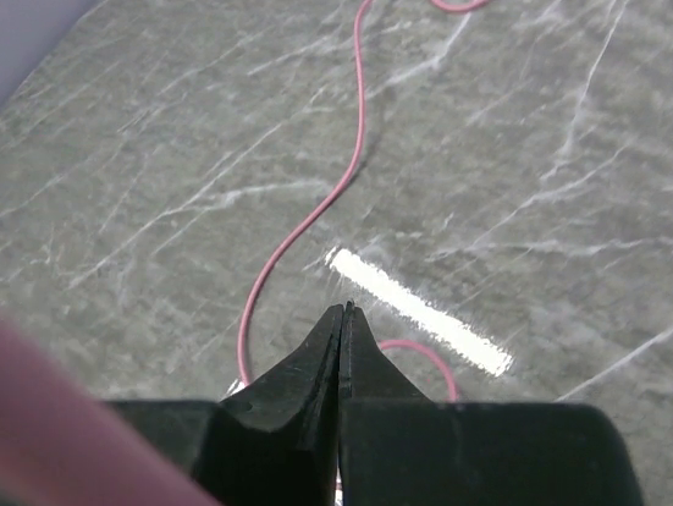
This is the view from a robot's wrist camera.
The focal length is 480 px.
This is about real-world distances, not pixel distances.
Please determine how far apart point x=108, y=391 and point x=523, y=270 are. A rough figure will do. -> Around 0.31 m, point to point.
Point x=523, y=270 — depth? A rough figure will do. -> I'd estimate 0.28 m.
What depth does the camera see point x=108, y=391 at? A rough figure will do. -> 0.37 m or so.
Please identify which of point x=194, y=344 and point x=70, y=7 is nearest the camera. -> Point x=194, y=344 is closer to the camera.
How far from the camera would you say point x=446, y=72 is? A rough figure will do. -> 0.36 m, roughly.
